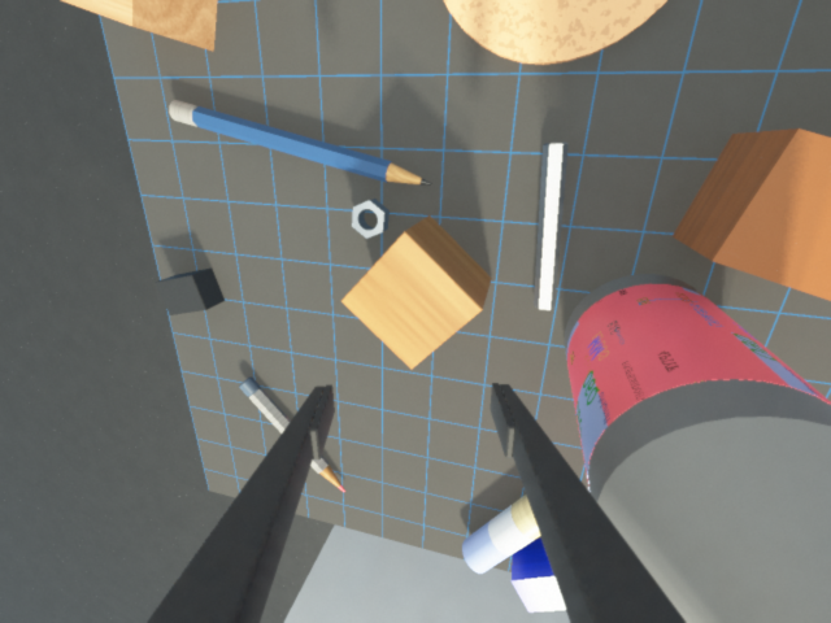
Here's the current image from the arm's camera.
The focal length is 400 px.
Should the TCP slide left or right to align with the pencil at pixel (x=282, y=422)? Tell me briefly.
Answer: Left, no doubt.
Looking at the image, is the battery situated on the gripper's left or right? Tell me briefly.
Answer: Confirmed: right.
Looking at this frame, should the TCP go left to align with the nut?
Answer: yep
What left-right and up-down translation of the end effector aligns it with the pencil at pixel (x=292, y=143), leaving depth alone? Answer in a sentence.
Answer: I'd say 5.6 cm to the left and 8.2 cm up.
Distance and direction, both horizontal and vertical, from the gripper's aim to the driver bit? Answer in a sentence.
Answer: It needs 6.0 cm to the right and 4.8 cm up.
